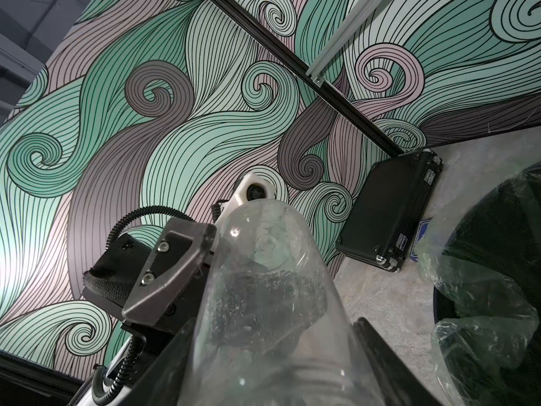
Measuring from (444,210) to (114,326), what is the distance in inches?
31.04

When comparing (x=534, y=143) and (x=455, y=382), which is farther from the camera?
(x=534, y=143)

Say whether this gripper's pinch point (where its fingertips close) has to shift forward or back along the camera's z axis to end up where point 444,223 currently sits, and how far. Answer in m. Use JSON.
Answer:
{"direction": "forward", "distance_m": 0.104}

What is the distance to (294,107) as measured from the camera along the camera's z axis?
0.714 meters

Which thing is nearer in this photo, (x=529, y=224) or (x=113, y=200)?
(x=529, y=224)

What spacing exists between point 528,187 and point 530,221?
29mm

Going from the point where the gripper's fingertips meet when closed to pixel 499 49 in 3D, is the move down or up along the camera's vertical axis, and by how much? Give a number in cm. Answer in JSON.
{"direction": "up", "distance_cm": 29.8}

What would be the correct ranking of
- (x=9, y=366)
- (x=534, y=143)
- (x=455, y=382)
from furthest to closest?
(x=9, y=366) > (x=534, y=143) > (x=455, y=382)

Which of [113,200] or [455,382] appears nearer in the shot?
[455,382]

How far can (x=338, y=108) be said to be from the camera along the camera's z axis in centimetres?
72.8

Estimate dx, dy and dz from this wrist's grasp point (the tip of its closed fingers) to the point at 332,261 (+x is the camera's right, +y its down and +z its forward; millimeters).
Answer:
(204, 131, 657)

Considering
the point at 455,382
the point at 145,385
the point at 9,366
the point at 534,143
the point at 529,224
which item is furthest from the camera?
the point at 9,366

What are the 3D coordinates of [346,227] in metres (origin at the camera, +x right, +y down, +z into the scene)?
(0.234, 0.071, 0.695)

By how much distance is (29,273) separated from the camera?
0.584 m

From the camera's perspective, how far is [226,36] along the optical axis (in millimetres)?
656

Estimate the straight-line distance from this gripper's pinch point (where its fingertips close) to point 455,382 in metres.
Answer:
0.135

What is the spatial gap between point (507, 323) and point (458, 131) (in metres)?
0.570

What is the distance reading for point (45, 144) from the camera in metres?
0.575

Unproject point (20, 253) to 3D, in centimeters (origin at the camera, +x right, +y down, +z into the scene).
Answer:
(-62.0, 11.6, 57.8)

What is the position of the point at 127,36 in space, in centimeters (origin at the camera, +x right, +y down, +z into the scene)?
(-37.4, -40.7, 59.9)

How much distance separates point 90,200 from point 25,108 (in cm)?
24.5

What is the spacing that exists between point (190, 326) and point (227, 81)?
69.9cm

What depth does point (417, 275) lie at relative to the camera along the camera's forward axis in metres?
0.472

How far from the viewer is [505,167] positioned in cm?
17.9

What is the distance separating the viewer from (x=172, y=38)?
62.4 centimetres

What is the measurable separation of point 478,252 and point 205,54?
0.724 meters

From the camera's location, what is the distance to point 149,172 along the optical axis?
63.1cm
